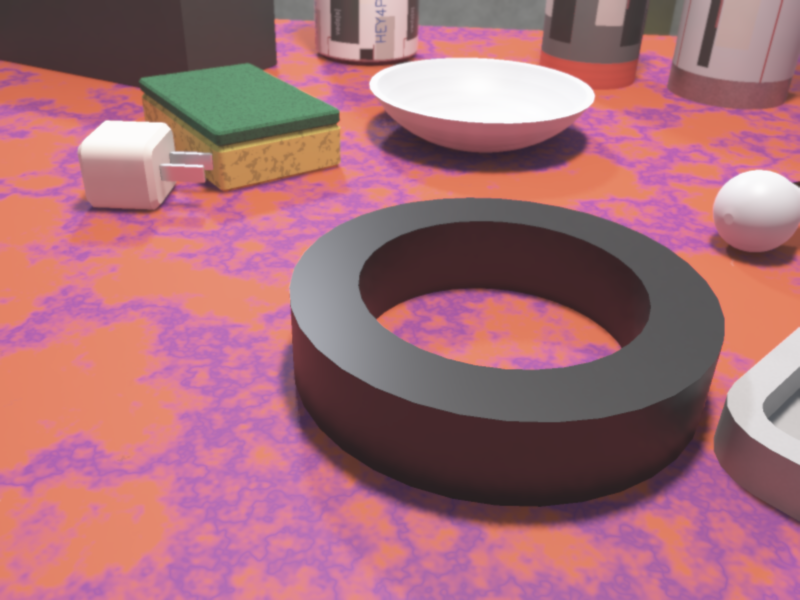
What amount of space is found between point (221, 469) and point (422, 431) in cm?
4.8

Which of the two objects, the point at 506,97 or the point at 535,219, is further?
the point at 506,97

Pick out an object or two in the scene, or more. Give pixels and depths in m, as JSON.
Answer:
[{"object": "bowl", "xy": [481, 100], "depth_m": 0.399}, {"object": "sponge", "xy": [244, 123], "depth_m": 0.301}]

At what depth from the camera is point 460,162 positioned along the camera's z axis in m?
0.34

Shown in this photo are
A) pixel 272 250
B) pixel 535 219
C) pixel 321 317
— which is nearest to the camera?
pixel 321 317

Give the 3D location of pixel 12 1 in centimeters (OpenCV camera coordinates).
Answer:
(-22.0, -16.9, 43.6)

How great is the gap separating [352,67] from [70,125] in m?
0.18

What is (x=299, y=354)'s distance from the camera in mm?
189

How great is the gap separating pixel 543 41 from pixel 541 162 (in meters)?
0.15

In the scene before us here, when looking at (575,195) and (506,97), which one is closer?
(575,195)

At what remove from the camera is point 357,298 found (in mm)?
194

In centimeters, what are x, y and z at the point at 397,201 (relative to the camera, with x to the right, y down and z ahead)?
(-0.1, -3.9, 30.4)

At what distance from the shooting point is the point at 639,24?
435 mm

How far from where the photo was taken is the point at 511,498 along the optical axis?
167 mm

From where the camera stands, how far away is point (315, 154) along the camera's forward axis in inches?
12.66

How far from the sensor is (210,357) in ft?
0.69

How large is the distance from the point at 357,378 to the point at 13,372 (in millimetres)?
100

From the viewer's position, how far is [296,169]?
0.32m
